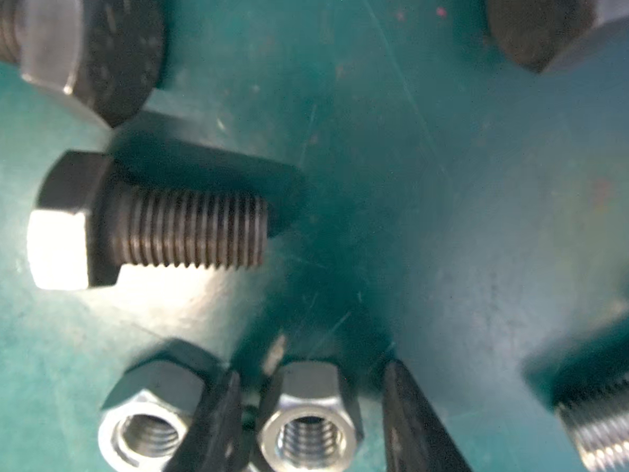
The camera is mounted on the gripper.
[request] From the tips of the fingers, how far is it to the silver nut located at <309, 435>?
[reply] About 0.006 meters from the silver nut located at <309, 435>.
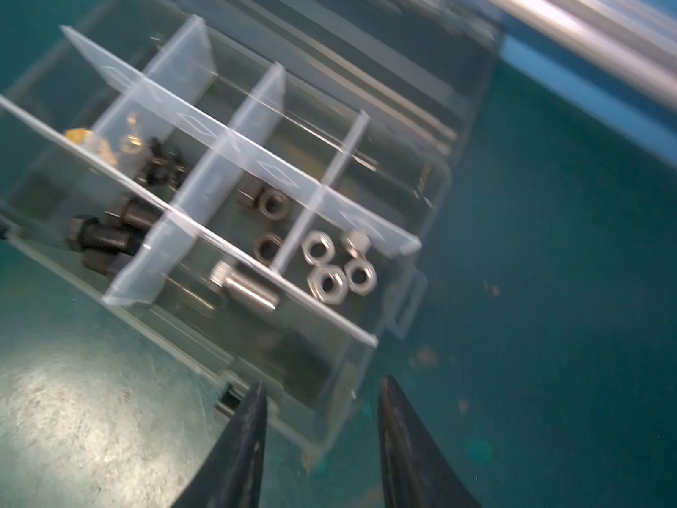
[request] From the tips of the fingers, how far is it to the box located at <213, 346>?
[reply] About 0.142 meters from the box located at <213, 346>.
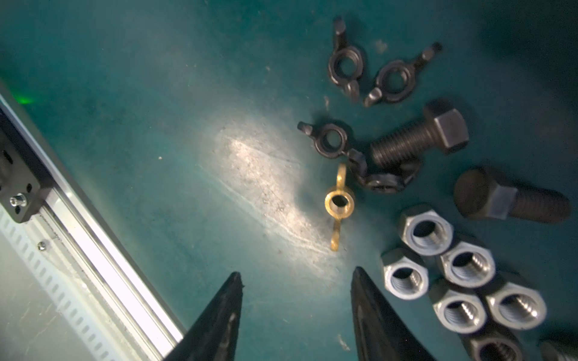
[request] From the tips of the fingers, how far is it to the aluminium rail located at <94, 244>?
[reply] About 0.218 meters from the aluminium rail located at <94, 244>.
